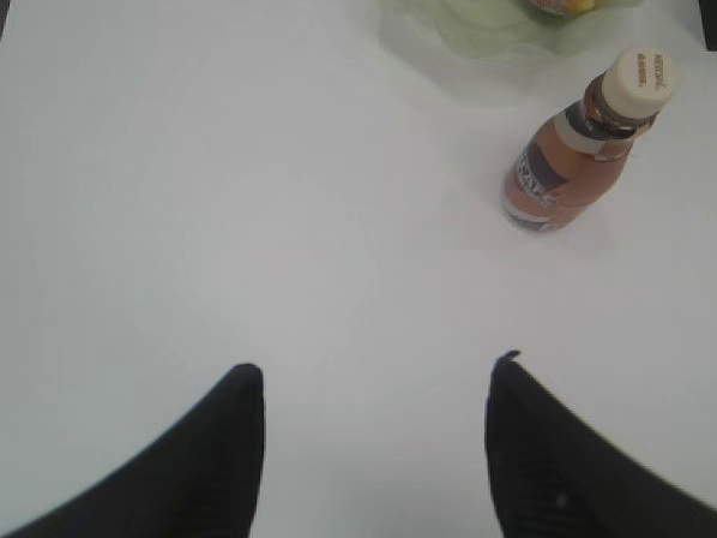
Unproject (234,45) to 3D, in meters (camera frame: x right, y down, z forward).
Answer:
(-0.098, -0.176, 0.462)

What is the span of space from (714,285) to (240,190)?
0.349 m

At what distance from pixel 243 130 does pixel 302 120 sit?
0.045 meters

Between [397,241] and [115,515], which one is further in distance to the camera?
[397,241]

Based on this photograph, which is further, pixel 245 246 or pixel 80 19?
pixel 80 19

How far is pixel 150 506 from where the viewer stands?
72mm

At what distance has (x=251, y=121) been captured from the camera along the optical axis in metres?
0.448

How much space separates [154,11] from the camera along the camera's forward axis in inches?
18.41

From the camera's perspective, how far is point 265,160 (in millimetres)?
441

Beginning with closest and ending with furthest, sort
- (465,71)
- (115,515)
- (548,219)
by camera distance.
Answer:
(115,515)
(548,219)
(465,71)

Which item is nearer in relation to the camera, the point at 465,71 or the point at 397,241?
the point at 397,241

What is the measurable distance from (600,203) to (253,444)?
0.390m

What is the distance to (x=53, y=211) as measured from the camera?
0.430m

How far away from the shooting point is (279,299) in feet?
1.371

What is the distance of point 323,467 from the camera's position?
15.49 inches

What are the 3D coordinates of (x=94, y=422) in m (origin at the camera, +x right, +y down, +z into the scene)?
(-0.174, 0.101, 0.398)

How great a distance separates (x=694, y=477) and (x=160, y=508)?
0.420m

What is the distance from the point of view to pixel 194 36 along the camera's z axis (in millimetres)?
463

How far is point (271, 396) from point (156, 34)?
0.967 feet

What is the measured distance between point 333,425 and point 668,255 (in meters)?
0.268

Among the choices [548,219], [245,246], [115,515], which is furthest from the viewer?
[245,246]

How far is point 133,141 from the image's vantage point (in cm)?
44.3

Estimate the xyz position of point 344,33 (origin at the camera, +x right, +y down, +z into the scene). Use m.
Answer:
(-0.011, -0.188, 0.466)
